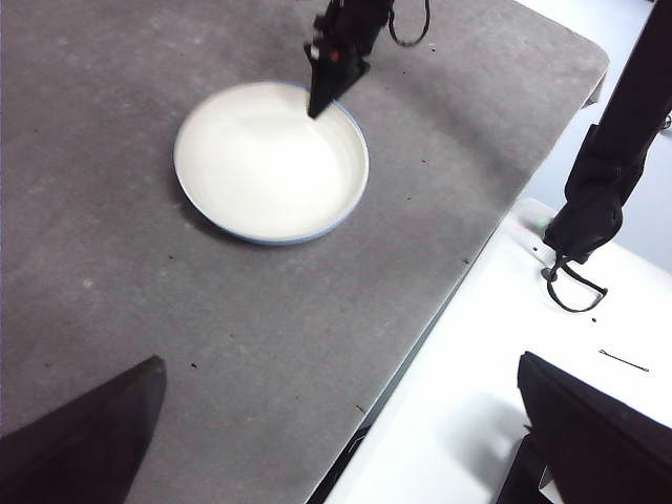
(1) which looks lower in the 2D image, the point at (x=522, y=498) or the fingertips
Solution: In the 2D image, the point at (x=522, y=498) appears lower than the fingertips.
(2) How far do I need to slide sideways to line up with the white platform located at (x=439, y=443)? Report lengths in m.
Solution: Around 0.087 metres to the right.
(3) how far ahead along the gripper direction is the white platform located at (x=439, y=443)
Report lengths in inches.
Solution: Roughly 9.7 inches.
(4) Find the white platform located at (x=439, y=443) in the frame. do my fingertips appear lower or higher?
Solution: In the frame, the fingertips appear higher than the white platform located at (x=439, y=443).
